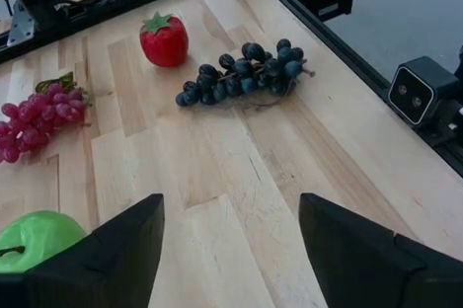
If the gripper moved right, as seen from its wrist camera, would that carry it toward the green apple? no
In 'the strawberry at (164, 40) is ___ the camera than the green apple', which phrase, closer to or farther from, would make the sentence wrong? closer to
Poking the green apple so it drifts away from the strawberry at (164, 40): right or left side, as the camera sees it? right
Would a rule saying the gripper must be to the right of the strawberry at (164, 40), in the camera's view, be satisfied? yes
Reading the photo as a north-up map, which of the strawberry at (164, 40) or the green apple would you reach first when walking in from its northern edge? the strawberry
